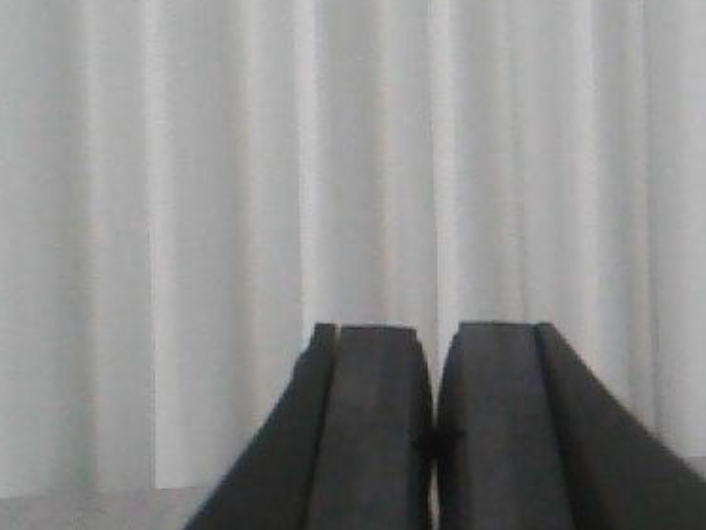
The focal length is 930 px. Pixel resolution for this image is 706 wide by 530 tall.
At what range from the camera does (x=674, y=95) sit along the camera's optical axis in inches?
32.99

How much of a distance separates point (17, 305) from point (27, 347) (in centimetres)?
3.9

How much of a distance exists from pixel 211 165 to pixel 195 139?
2.7 cm

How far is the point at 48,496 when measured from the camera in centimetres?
89.9

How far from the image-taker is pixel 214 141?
0.854m

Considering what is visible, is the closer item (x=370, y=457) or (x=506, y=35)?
(x=370, y=457)

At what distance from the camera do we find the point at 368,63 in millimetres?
838

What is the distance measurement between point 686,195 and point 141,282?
0.513m

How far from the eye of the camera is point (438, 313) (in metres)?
0.860

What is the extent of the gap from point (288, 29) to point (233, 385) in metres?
0.333

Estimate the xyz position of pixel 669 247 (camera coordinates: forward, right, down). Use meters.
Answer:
(0.863, 0.300, -0.016)

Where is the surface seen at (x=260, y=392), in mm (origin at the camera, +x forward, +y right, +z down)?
(895, -85, 118)

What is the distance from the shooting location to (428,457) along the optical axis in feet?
0.321

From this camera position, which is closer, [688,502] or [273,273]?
[688,502]

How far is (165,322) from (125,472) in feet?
0.484

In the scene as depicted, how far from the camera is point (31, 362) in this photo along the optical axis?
0.886 metres

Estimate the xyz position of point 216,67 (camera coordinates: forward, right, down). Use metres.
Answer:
(0.844, -0.124, -0.180)

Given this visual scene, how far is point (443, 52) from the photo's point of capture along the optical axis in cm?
81.9

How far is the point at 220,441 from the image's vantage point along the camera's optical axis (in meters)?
0.895

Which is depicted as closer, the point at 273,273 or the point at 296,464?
the point at 296,464

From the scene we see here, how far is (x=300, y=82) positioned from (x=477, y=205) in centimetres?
19.7
